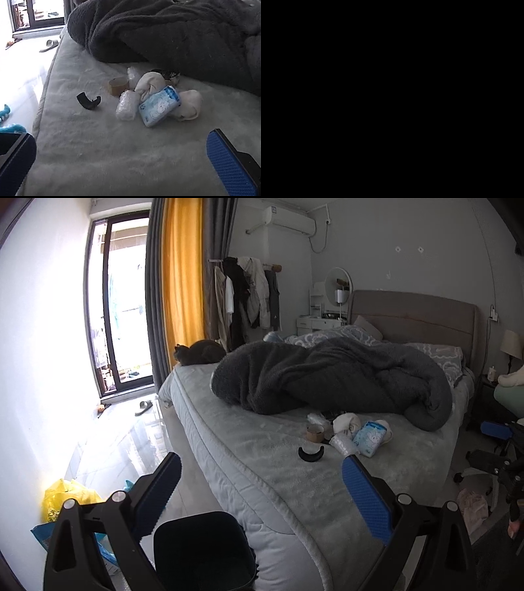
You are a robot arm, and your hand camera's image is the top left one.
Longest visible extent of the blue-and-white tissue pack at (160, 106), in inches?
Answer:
approx. 3.0 in
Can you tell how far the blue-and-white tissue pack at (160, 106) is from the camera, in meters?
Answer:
approx. 0.352 m
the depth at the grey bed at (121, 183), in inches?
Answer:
approx. 10.1 in
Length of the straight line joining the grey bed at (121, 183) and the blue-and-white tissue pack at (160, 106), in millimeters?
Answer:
approx. 148 mm
